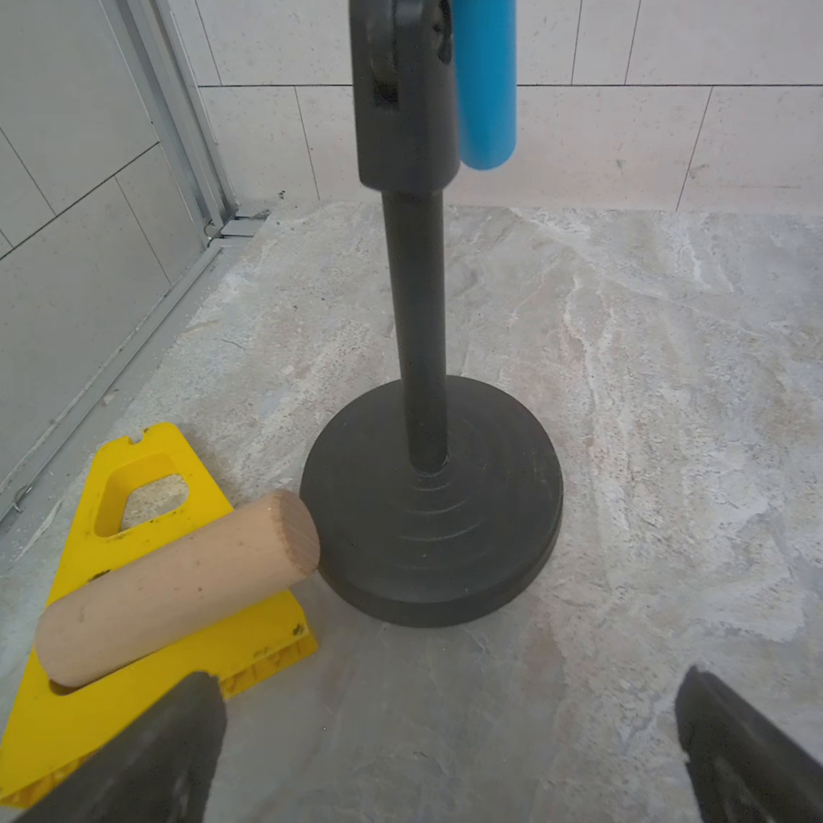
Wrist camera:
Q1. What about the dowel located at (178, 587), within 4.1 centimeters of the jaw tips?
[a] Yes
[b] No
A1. b

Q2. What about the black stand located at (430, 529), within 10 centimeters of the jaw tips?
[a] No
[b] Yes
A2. b

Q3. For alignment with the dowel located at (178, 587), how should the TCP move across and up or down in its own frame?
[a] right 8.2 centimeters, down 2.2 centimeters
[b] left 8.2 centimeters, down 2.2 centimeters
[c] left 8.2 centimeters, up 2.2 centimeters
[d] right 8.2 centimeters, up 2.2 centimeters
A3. b

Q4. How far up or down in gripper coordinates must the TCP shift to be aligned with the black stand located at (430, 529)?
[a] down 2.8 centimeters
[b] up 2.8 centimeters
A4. a

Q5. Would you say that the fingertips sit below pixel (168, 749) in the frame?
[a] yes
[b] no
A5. b

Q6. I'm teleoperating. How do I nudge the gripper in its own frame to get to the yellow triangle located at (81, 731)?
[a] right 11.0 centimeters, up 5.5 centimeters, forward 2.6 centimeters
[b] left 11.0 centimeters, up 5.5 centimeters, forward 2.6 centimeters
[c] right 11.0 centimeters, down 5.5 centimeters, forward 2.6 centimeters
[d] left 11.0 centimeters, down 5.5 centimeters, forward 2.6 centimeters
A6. d

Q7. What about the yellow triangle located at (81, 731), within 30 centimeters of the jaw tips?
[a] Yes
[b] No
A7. a

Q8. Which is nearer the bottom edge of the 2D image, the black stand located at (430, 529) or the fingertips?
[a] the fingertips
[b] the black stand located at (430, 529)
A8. a

